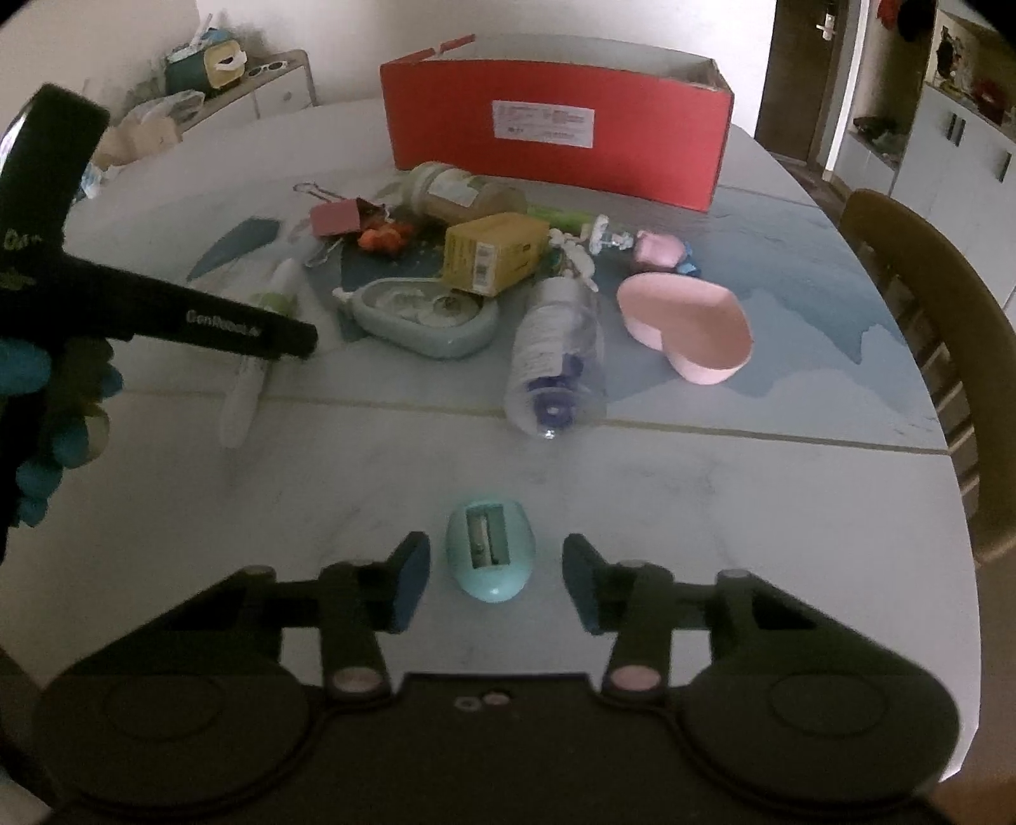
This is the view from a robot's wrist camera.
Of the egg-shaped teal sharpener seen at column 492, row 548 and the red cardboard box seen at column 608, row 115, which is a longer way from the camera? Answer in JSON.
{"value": "red cardboard box"}
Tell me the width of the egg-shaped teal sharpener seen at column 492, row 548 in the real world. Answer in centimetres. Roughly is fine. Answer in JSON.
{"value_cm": 3}
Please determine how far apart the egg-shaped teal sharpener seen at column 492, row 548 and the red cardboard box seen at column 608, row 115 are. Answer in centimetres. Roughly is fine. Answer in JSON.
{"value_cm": 30}
